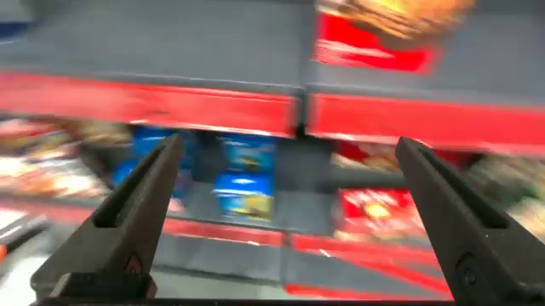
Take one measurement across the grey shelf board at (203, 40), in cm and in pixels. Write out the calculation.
Physical size ≈ 29.5 cm
Edges: (32, 27), (302, 48)
Apparent size = √((302 - 32)² + (48 - 27)²) = 271 px
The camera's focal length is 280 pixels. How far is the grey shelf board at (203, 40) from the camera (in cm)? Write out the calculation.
Depth = focal length × physical size / apparent size = 280 × 29.5 / 271 = 30.5 cm
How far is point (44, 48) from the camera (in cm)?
28.5
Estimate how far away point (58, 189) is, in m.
0.587
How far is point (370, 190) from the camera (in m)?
0.528
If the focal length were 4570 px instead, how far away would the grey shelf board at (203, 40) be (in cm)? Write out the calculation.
Depth = focal length × physical size / apparent size = 4570 × 29.5 / 271 = 497.5 cm
